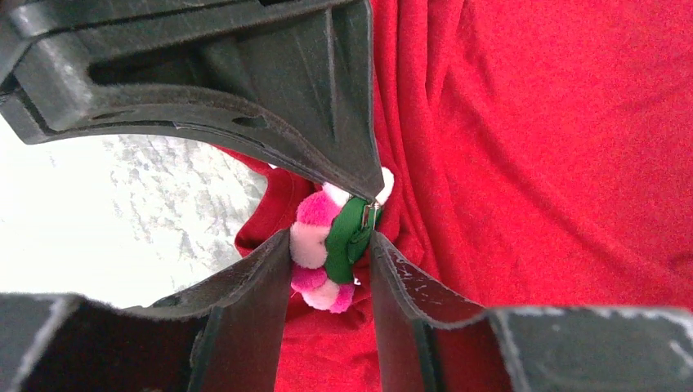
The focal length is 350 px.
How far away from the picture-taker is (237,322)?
0.072 metres

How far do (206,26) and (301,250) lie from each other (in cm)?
8.8

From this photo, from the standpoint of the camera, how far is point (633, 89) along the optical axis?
224 millimetres

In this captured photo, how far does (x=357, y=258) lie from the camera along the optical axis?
15.4 cm

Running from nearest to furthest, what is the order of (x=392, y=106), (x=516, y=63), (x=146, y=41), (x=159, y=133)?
(x=146, y=41), (x=159, y=133), (x=392, y=106), (x=516, y=63)

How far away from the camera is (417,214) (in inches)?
7.90

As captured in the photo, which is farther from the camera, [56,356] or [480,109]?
[480,109]

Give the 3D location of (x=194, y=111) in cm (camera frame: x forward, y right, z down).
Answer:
(8.1, -3.5, -2.0)

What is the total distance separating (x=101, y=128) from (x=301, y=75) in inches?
2.25

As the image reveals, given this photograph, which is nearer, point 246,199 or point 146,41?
point 146,41

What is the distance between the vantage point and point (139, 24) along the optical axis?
2.50 inches

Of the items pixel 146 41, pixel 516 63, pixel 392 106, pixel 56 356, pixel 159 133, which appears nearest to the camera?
pixel 56 356

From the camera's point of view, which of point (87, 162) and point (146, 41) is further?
point (87, 162)

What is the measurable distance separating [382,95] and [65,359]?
7.68 inches

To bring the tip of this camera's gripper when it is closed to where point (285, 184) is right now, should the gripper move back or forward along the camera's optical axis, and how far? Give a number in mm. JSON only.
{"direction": "forward", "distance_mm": 47}

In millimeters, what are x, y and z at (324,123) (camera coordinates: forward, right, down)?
(123, -7, -26)

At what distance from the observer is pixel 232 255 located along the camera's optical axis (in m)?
0.214

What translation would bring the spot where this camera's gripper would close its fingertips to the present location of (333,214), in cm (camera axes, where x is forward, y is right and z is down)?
(-0.7, 0.1, -1.1)

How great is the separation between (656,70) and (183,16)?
280 millimetres

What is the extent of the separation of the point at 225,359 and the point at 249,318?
0.016 meters

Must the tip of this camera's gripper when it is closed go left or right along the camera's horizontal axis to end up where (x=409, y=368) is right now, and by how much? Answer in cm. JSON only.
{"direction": "right", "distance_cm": 1.7}

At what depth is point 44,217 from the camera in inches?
8.21

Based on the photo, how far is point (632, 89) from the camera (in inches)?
8.82

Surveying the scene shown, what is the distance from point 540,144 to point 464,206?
0.210 ft

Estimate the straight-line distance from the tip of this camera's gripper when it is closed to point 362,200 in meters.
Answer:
0.021

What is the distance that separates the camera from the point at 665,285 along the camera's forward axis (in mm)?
215

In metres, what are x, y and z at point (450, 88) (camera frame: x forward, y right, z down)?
(0.217, 0.065, -0.068)
